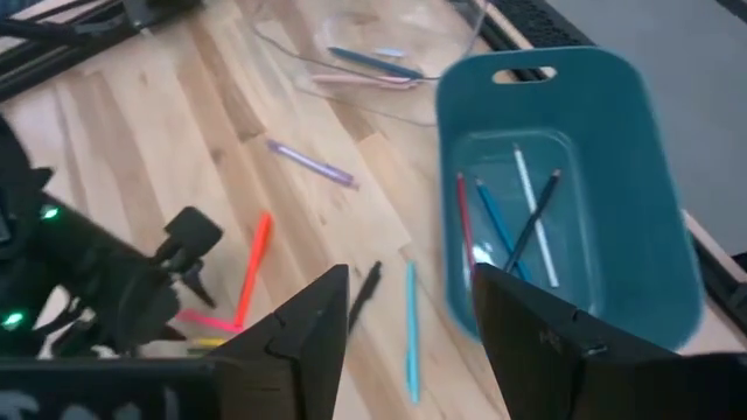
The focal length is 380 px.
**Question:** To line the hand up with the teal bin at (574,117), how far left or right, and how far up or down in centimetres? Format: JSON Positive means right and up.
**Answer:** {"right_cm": 21.2, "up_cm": 0.8}

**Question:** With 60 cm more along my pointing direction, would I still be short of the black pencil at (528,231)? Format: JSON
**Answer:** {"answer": false}

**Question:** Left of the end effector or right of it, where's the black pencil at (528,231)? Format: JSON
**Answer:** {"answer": "right"}

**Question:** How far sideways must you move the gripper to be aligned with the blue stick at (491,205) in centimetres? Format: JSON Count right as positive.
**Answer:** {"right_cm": 12.3}

